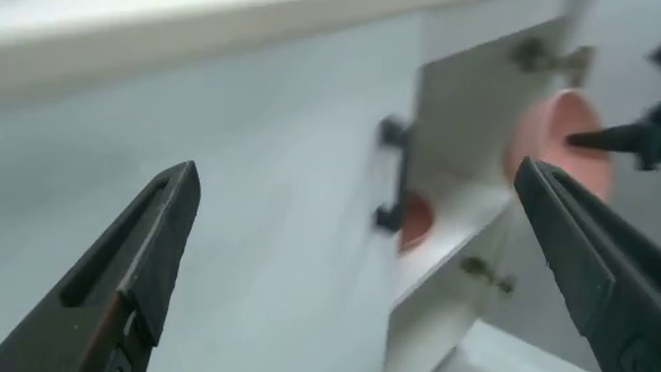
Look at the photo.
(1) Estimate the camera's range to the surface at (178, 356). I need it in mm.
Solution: Estimated at 245 mm.
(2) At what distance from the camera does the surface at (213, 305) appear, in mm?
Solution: It's 250 mm away.
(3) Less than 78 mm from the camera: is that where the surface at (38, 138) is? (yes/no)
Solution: no
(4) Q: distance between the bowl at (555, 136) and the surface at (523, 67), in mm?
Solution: I get 176 mm.
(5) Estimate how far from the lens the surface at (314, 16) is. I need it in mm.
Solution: Close to 213 mm.
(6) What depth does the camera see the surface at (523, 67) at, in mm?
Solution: Looks like 631 mm.
